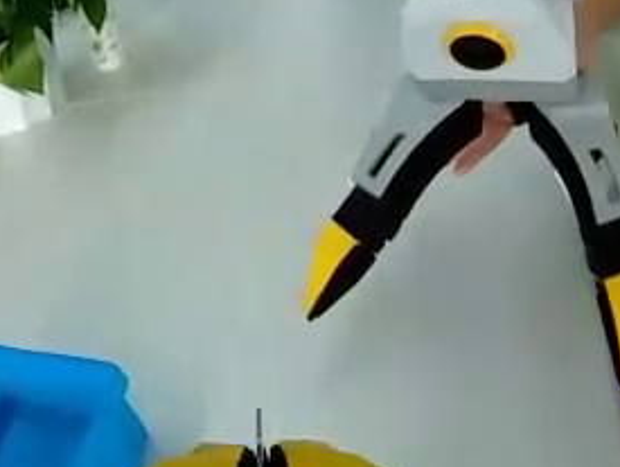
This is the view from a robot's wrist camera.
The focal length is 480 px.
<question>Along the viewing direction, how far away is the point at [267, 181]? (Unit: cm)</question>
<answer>Maybe 38.1 cm.</answer>
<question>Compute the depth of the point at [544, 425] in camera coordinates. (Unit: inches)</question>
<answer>7.9 in or so.</answer>
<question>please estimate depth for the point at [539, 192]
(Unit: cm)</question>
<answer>Looks like 33.4 cm.</answer>
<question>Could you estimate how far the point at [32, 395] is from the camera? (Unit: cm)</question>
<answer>21.7 cm or so.</answer>
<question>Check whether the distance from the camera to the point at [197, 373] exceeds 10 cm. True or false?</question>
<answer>True.</answer>
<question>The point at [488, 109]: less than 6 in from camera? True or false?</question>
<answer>False.</answer>
